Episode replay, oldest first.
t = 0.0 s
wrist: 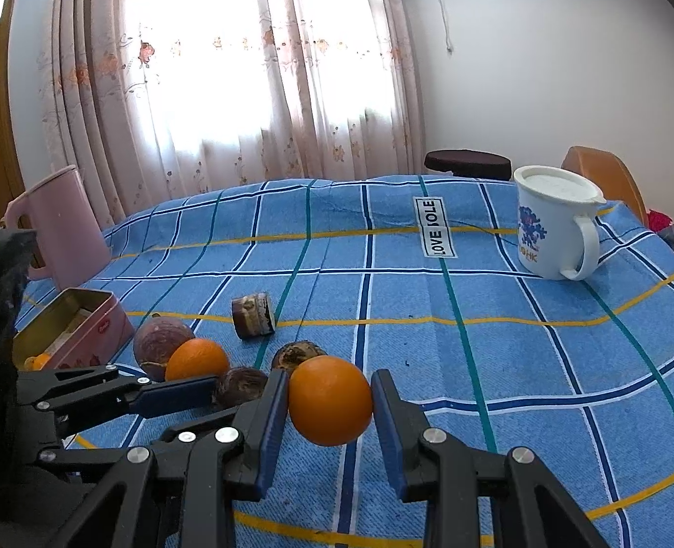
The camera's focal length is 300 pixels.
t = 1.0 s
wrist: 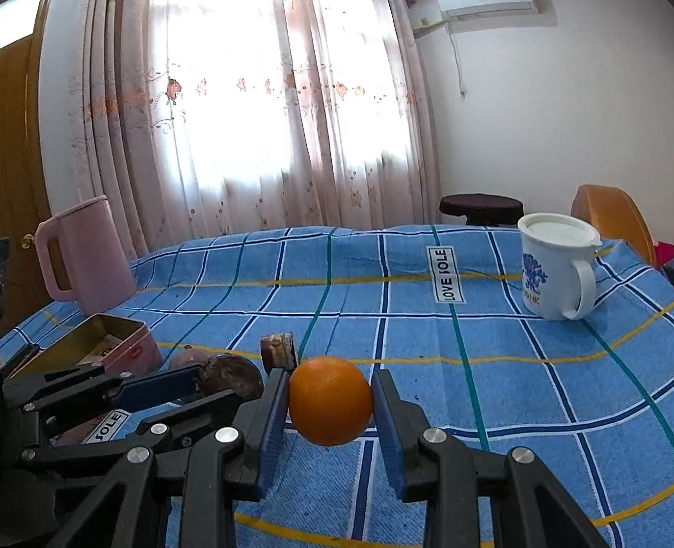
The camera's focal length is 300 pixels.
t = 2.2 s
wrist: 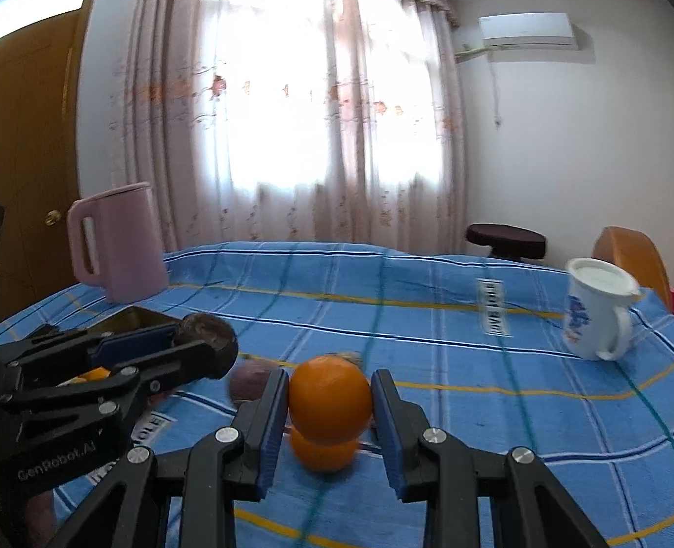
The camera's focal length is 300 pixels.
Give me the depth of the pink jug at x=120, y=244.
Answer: 44.1 cm
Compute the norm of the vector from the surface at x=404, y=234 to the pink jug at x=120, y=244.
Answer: 175.3 cm
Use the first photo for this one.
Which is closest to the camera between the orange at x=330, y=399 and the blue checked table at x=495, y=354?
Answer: the orange
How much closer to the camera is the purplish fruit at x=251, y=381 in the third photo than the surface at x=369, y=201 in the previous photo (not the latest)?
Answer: 168.8 cm
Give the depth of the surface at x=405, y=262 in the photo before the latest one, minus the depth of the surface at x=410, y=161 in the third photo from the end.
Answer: -182.7 cm
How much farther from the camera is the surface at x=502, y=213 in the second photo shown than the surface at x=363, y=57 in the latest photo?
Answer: 33.7 cm
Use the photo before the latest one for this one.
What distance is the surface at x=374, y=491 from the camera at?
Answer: 13.7 cm
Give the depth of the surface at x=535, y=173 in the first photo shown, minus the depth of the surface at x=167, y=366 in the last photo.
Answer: 14.3 cm
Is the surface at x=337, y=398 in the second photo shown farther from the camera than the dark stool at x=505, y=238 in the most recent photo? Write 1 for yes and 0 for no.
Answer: 0
